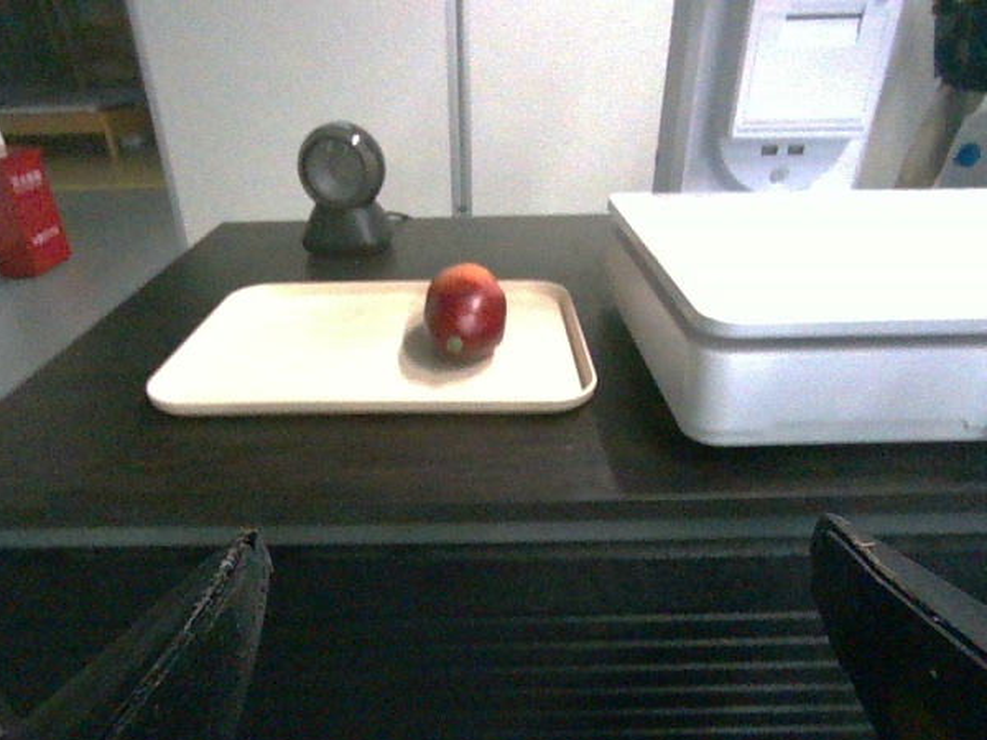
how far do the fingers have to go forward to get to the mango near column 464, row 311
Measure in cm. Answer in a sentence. Looking down the gripper's axis, the fingertips are behind the mango near column 464, row 311 by 35.9 cm.
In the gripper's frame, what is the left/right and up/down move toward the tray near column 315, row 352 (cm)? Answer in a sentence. In the gripper frame, pointing the fingers straight at the tray near column 315, row 352 calls for a shift of 13.2 cm left and 15.4 cm down.
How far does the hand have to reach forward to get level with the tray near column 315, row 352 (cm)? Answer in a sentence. The approach depth from the fingertips to the tray near column 315, row 352 is about 39.0 cm.
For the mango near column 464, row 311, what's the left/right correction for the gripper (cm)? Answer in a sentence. The left/right gap between the gripper fingers and the mango near column 464, row 311 measures 1.6 cm left.
